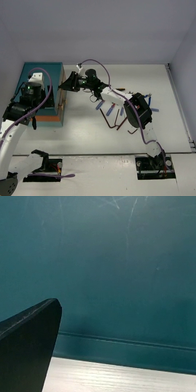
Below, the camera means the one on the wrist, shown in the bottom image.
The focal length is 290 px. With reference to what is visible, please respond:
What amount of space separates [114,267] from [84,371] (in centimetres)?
27.7

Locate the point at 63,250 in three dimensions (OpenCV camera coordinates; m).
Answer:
(-0.020, -0.026, 0.175)

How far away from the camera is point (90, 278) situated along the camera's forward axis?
0.563 feet

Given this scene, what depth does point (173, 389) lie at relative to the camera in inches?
15.35

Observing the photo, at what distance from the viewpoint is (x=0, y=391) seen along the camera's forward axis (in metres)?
0.098

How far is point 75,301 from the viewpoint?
174 mm

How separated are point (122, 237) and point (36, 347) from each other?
8.0cm

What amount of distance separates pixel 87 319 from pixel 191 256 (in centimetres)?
7.1

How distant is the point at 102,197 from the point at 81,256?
3.8 centimetres

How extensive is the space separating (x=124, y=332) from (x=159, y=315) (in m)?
0.023

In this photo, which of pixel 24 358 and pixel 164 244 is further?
pixel 164 244

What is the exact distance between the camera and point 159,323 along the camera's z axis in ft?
0.539

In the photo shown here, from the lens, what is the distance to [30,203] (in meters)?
0.178

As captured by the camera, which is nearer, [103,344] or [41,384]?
[41,384]

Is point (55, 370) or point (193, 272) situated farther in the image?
point (55, 370)

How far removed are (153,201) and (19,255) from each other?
0.087m

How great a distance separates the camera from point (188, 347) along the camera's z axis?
161mm

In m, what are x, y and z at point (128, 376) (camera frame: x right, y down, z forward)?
(0.043, 0.114, 0.402)

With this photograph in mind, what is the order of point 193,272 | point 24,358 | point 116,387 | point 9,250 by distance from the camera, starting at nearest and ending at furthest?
point 24,358 → point 193,272 → point 9,250 → point 116,387

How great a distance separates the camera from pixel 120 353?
0.550ft

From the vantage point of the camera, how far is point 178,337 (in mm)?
162

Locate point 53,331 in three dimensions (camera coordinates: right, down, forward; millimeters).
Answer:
(-21, 19, 149)

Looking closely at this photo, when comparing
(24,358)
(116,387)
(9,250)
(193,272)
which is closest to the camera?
(24,358)
